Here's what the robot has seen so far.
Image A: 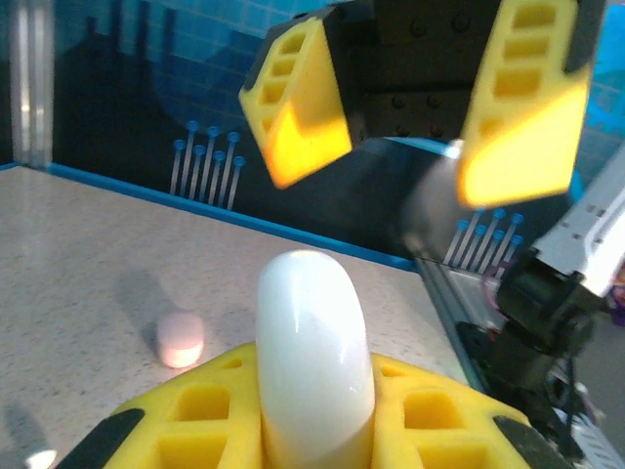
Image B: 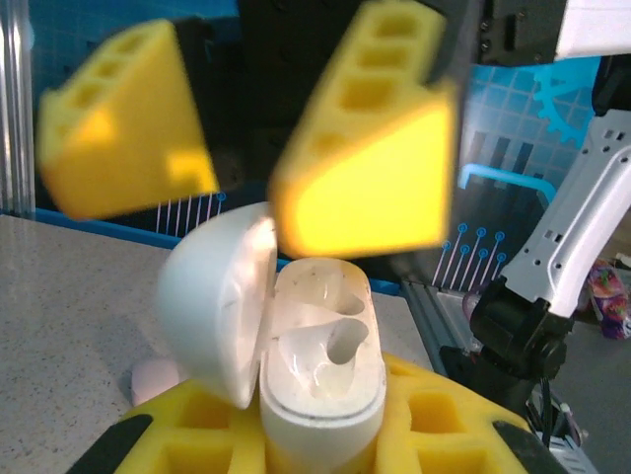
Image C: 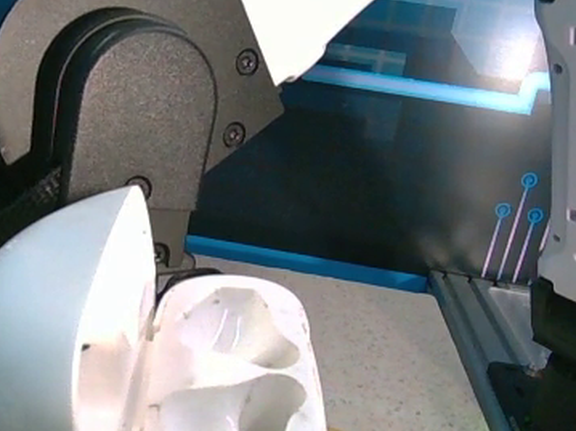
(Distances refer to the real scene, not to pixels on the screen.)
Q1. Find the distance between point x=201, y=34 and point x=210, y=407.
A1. I'd say 9.7 cm.

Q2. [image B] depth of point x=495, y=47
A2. Somewhere near 19.3 cm.

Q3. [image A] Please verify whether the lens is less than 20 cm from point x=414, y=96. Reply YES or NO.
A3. YES

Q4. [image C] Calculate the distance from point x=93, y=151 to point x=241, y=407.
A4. Estimated: 7.1 cm.

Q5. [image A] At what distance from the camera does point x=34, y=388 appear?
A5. The camera is 28.0 cm from point x=34, y=388.

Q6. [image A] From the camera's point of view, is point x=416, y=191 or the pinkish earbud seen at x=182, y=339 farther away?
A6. Probably point x=416, y=191.

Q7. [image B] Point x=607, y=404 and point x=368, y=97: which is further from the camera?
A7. point x=607, y=404

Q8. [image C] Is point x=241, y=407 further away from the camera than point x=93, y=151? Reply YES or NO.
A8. NO

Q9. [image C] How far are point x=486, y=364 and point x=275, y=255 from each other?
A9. Roughly 28.5 cm.

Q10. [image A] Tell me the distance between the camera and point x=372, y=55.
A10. I'd say 16.5 cm.

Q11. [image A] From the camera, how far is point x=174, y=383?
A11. 7.1 cm from the camera.

